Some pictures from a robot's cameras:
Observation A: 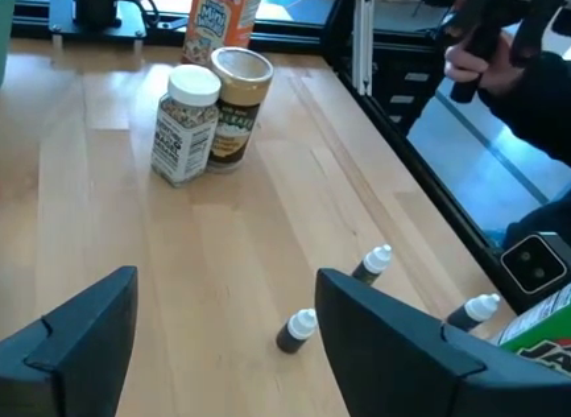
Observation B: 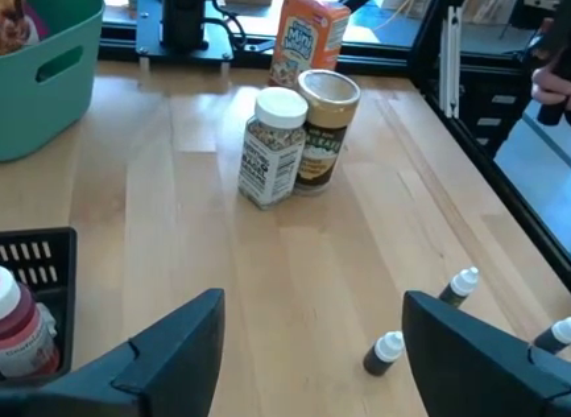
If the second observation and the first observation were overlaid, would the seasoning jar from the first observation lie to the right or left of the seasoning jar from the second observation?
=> left
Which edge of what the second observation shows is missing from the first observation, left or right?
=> left
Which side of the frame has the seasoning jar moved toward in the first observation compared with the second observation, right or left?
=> left
